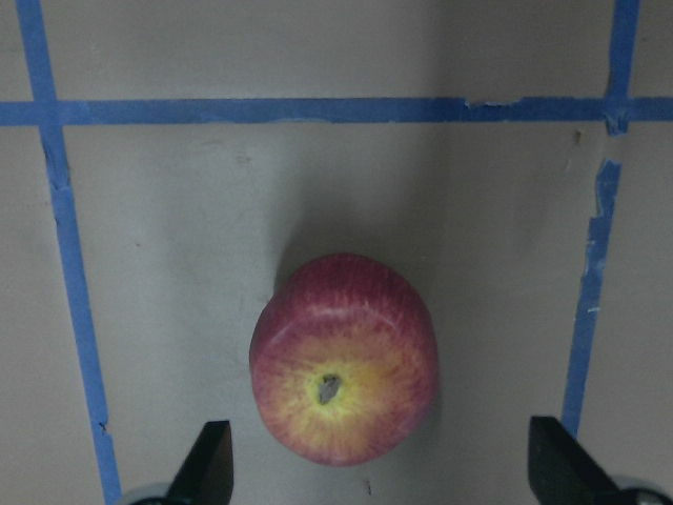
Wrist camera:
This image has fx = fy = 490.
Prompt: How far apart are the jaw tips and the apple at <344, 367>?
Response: 1 inch.

